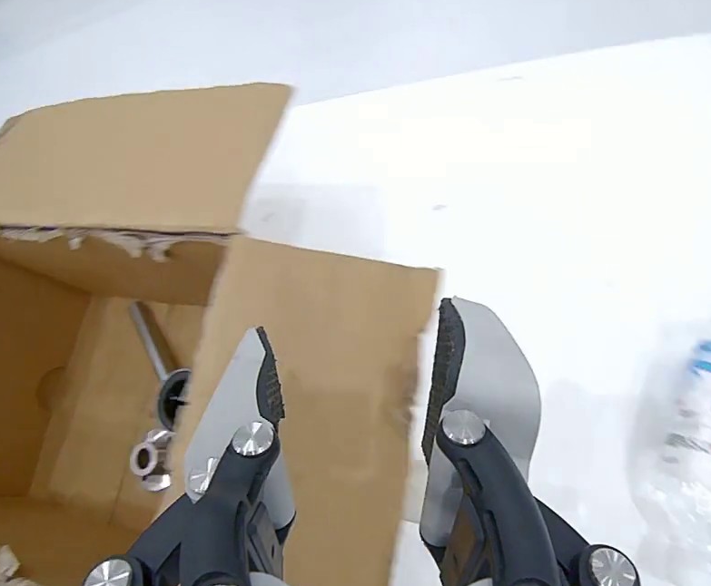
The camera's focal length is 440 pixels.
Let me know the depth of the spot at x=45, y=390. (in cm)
Close to 45.9 cm.
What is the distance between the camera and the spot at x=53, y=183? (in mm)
Roughly 337 mm.
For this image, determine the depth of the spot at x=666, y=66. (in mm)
About 375 mm.
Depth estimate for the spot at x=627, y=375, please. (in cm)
Maybe 30.5 cm.
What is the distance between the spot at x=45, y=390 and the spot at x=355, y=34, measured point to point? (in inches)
It comes to 55.7 in.
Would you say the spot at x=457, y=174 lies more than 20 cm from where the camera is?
Yes.
